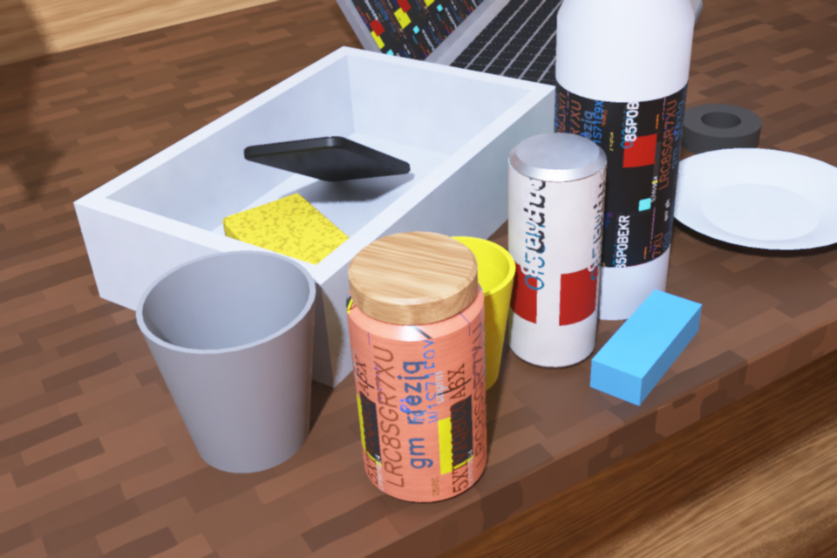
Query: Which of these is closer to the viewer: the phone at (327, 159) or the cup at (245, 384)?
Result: the cup
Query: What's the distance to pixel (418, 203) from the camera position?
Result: 24.4 inches
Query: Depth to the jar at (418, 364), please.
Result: 17.9 inches
